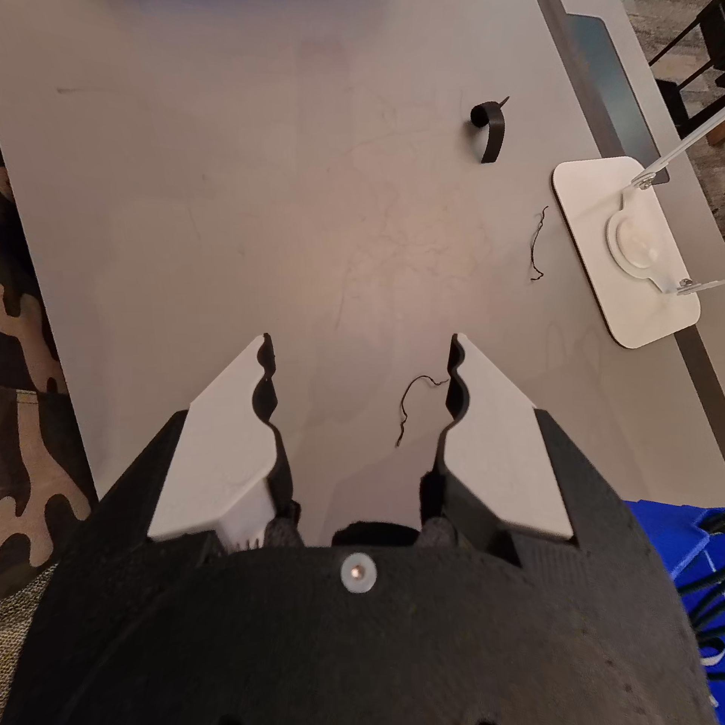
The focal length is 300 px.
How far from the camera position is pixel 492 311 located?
293 millimetres

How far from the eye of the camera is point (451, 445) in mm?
77

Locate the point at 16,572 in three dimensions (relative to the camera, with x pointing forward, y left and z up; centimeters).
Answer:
(20.7, 23.6, -14.3)

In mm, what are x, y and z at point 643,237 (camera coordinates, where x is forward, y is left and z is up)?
(360, -332, 148)

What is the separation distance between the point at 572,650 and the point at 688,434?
45.6 cm

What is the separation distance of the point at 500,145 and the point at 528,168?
5.0 centimetres

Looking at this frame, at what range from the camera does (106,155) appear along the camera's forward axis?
0.216m

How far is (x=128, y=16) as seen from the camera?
237 millimetres

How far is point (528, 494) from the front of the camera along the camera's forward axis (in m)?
0.066

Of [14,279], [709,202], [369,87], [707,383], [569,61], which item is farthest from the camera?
[709,202]

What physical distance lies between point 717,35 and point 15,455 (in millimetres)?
2348

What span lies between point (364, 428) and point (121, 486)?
182mm

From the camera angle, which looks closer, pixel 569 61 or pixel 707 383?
pixel 707 383

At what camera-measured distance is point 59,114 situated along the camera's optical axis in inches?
8.33

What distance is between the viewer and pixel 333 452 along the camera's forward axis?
0.229 meters

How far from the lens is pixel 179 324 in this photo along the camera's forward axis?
21.3 cm

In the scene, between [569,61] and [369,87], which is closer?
[369,87]
